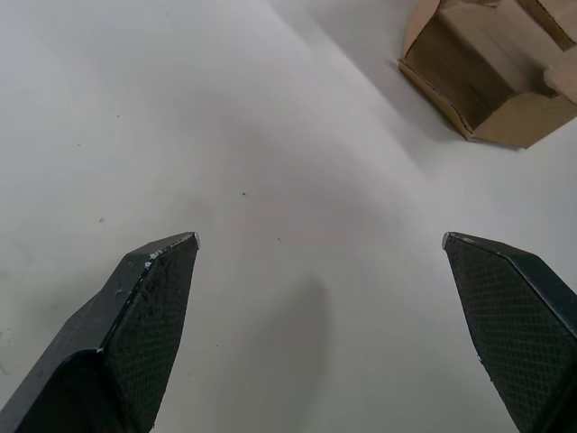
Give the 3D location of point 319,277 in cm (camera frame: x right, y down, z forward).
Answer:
(1.1, 2.1, 12.3)

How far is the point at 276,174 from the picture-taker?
135 millimetres

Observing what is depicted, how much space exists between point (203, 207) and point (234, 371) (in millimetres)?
53

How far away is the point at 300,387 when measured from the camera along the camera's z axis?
0.10 m

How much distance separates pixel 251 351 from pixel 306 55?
13.5 centimetres

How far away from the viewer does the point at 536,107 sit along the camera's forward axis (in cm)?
16.7

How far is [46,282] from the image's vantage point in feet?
0.32

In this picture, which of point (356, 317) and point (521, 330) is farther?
point (356, 317)

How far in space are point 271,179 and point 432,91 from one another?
0.352 feet

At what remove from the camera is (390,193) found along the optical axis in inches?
5.86

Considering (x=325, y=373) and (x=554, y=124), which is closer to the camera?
(x=325, y=373)

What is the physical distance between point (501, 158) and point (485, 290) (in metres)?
0.13

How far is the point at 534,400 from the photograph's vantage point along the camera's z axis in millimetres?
63

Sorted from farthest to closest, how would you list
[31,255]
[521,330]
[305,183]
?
[305,183]
[31,255]
[521,330]

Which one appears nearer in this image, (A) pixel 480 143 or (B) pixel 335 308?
(B) pixel 335 308

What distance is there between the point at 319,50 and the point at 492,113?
89 mm

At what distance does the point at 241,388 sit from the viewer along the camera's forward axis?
0.10 metres

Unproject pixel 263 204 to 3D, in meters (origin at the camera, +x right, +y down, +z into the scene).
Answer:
(-0.009, -0.004, 0.128)

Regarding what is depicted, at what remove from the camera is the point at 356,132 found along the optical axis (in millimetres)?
158

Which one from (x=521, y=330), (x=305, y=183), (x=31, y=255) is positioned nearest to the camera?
(x=521, y=330)

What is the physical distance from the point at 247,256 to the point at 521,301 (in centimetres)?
7.6

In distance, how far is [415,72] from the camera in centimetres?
18.4

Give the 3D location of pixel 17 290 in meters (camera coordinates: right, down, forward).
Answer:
(-0.073, 0.020, 0.095)
